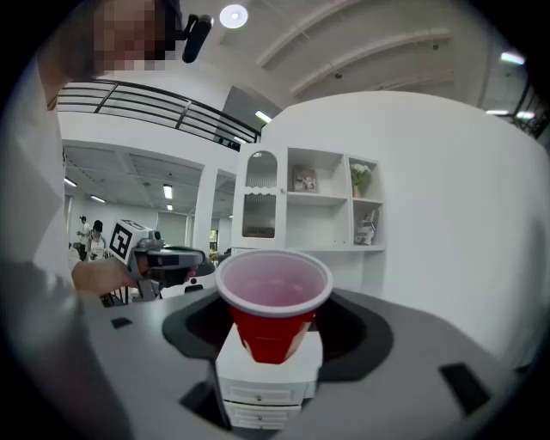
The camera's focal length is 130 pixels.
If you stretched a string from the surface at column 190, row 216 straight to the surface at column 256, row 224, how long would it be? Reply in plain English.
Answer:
The surface at column 190, row 216 and the surface at column 256, row 224 are 405 centimeters apart.
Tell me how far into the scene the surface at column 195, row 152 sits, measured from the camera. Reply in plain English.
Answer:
The camera sees the surface at column 195, row 152 at a depth of 172 centimeters.
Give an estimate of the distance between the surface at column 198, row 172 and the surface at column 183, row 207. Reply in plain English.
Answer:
The straight-line distance between the surface at column 198, row 172 and the surface at column 183, row 207 is 203 centimeters.
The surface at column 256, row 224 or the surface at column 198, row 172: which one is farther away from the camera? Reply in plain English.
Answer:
Checking the surface at column 256, row 224 against the surface at column 198, row 172, the farther from the camera turns out to be the surface at column 198, row 172.
